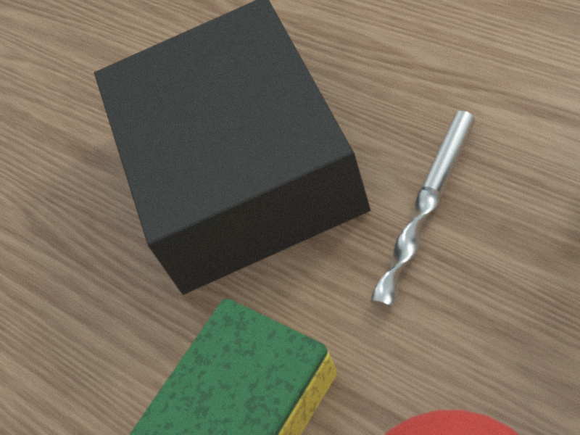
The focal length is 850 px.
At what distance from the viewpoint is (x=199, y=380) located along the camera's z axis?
38.8 centimetres

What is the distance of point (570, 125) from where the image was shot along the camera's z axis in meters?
0.454

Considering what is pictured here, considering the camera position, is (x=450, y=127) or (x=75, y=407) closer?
(x=75, y=407)

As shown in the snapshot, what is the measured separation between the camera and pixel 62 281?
47.7cm

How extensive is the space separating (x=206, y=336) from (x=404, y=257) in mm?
105

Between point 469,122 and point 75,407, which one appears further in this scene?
point 469,122

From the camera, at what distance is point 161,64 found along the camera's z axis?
48.1cm

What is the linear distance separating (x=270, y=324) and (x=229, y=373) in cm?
2.9

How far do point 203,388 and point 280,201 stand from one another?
0.099 meters

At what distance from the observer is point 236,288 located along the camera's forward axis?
17.59 inches

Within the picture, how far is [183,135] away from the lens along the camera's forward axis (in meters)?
0.446

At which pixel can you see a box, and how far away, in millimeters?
(228,146), 433 millimeters

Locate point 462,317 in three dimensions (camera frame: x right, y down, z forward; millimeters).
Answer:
(83, 48, 406)

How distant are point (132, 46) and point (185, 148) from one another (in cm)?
16.7

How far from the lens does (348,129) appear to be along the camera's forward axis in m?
0.489

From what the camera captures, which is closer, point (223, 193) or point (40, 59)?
point (223, 193)

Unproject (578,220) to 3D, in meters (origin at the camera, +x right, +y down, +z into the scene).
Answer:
(0.143, 0.002, 0.421)

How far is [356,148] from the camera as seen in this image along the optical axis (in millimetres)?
480
